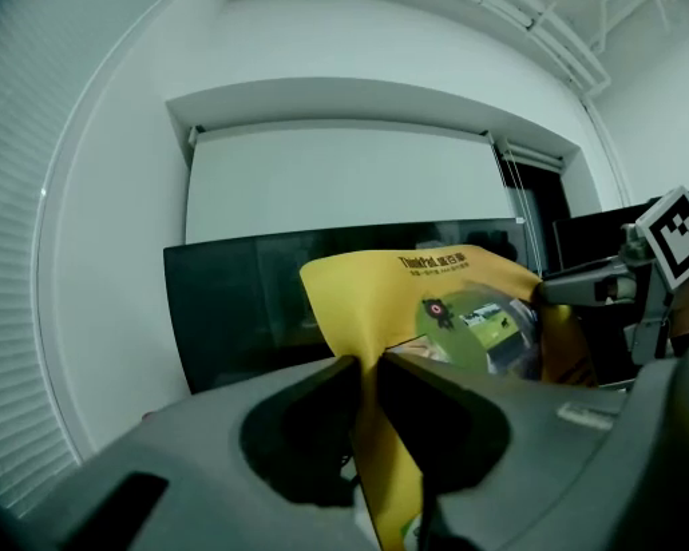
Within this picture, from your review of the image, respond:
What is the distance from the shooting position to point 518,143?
739mm

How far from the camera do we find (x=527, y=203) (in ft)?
3.45

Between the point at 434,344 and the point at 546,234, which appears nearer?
the point at 434,344

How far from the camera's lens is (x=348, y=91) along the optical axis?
0.52 metres

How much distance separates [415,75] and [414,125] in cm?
19.2

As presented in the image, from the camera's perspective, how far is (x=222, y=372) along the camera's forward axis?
250 mm

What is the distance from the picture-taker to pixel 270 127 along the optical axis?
58.3 cm

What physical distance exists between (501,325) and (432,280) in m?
0.08

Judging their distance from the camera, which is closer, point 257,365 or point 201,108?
point 257,365

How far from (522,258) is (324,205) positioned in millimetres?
529

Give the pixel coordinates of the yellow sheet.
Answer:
(389, 456)

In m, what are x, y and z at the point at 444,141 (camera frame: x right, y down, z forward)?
(0.406, -0.550, 0.664)

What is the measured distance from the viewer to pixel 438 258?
204 mm

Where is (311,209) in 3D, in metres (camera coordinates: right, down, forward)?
(-0.103, -0.200, 0.591)

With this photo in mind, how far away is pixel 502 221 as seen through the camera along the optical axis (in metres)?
0.29

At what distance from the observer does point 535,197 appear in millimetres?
1067

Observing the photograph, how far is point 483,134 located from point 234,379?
1240 millimetres

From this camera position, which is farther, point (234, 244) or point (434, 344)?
point (234, 244)
